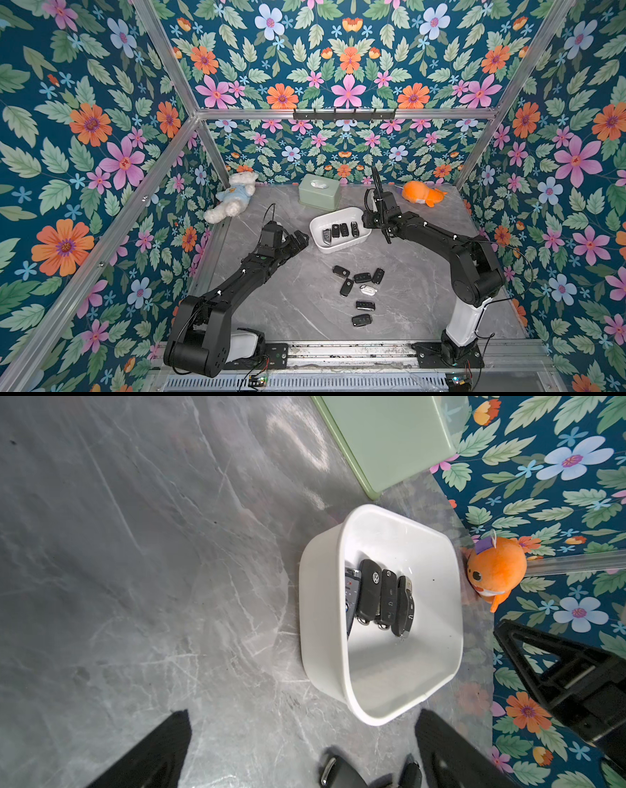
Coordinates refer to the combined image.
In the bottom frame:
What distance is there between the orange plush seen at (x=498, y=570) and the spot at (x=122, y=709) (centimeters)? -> 60 centimeters
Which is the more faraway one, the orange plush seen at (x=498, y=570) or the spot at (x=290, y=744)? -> the orange plush seen at (x=498, y=570)
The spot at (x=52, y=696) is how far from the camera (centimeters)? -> 11 centimeters
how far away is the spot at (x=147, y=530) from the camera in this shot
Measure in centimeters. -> 14 centimeters
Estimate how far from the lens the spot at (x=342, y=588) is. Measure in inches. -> 7 inches
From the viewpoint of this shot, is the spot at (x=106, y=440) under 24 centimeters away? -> yes
